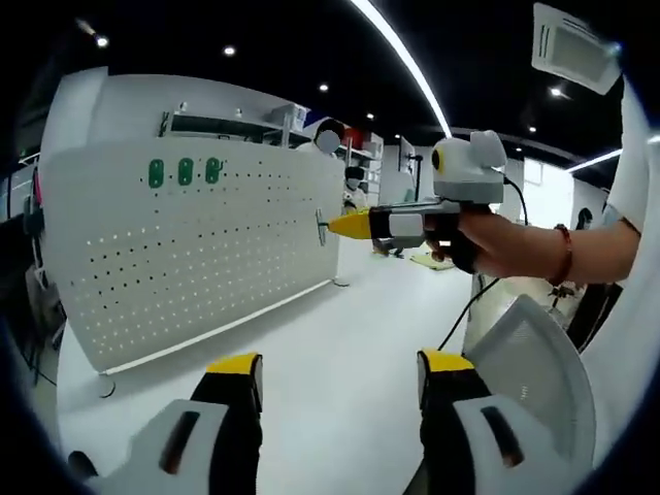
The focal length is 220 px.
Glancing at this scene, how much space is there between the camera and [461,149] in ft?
0.513

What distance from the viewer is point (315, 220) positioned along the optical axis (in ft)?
1.841

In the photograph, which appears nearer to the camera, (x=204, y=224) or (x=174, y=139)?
(x=174, y=139)

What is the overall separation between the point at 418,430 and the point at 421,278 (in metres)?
0.597

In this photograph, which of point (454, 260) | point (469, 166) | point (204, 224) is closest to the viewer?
point (469, 166)

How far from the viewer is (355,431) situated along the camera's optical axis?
21.6cm

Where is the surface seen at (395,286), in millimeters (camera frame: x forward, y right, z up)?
(678, 193, -107)

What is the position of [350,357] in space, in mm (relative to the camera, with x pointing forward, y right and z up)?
(366, 27, -191)

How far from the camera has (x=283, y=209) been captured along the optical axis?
0.466 meters

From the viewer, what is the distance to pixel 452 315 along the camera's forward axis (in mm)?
508

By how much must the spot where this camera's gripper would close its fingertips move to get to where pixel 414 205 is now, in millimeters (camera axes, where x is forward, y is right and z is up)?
(92, 86, 100)

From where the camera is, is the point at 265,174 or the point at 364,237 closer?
the point at 364,237

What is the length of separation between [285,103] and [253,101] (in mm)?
670

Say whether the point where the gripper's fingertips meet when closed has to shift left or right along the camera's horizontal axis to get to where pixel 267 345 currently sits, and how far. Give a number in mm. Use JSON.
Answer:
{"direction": "left", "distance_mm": 126}

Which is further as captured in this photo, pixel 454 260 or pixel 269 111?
pixel 269 111

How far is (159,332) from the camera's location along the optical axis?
0.274 m

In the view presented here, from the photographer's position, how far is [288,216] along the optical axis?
0.482m

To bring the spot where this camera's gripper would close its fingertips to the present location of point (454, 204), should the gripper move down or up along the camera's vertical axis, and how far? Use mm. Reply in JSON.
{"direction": "up", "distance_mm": 93}

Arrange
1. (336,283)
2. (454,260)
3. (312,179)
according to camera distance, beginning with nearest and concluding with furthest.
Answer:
(454,260)
(312,179)
(336,283)

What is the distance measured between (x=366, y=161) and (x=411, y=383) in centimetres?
496.1

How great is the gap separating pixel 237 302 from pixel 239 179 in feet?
0.811

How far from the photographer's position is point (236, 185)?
358mm

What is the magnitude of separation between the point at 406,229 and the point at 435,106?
11.977 feet

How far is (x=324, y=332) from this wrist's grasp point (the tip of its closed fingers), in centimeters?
33.1

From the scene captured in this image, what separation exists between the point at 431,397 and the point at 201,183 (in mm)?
391

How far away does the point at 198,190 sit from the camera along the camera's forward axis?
0.300 meters

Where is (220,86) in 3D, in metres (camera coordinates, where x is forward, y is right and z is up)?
(1.985, -1.555, 2.249)
